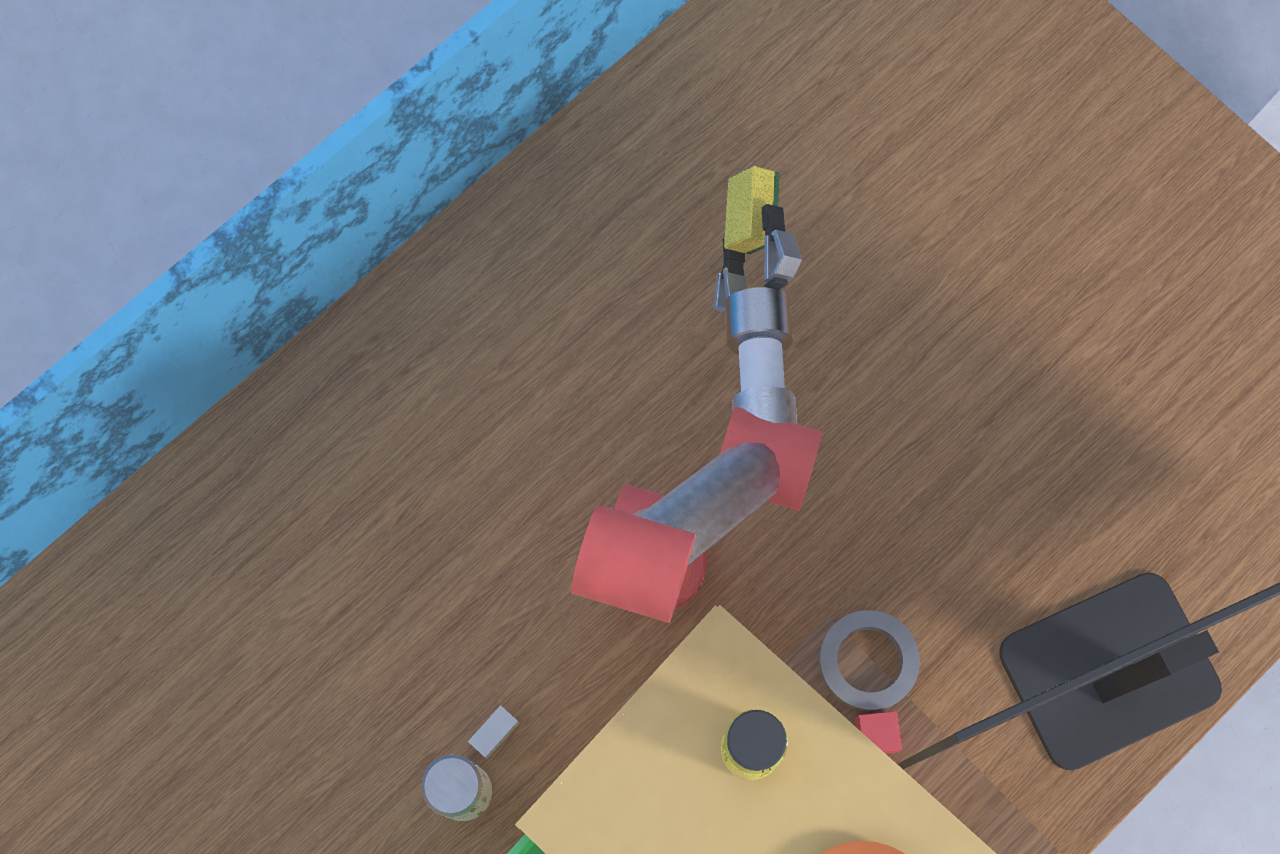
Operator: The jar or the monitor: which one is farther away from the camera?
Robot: monitor
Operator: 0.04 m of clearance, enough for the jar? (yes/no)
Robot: no
